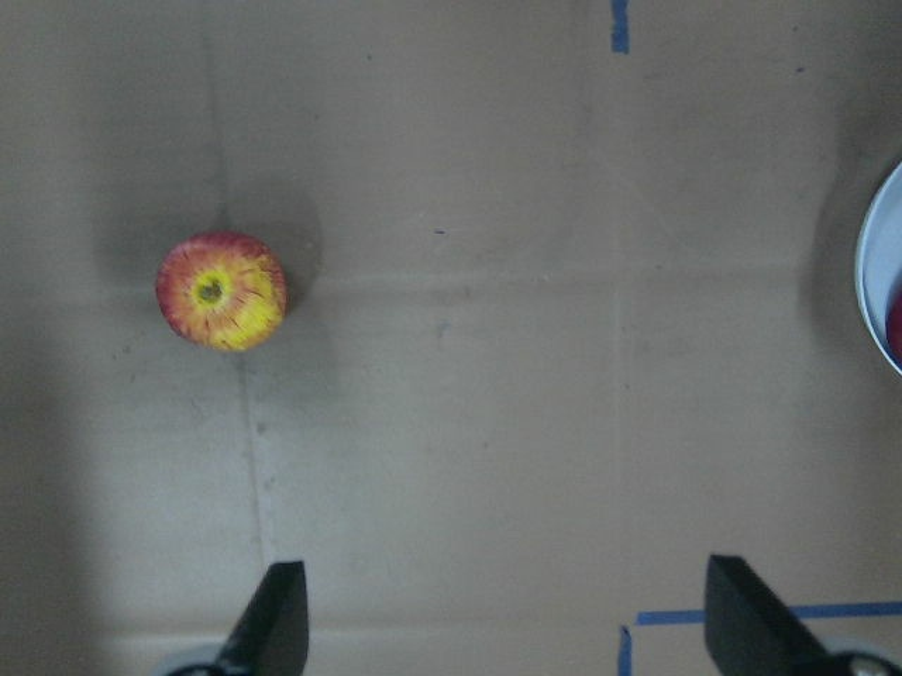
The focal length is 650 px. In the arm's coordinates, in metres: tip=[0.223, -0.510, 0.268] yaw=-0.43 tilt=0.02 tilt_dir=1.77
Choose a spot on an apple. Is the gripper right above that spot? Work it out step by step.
Apple: pixel (220, 280)
Where the gripper would land: (479, 391)
Offset right in the image ≈ -0.142 m
Offset up in the image ≈ 0.076 m
Image right, in the arm's axes = (cos(yaw), sin(yaw)) = (cos(-0.43), sin(-0.43)) = (0.909, -0.417)
Image up, in the arm's axes = (-sin(yaw), cos(yaw)) = (0.417, 0.909)
Move = offset right × image right + offset up × image up = -0.142 × (0.909, -0.417) + 0.076 × (0.417, 0.909) = (-0.097, 0.128) m
Target = tip + move = (0.223, -0.510) + (-0.097, 0.128) = (0.126, -0.382) m
Distance to move = √((-0.097)² + 0.128²) = 0.161 m
Lined up (within 0.02 m)? 0.161 ≥ 0.02, so no
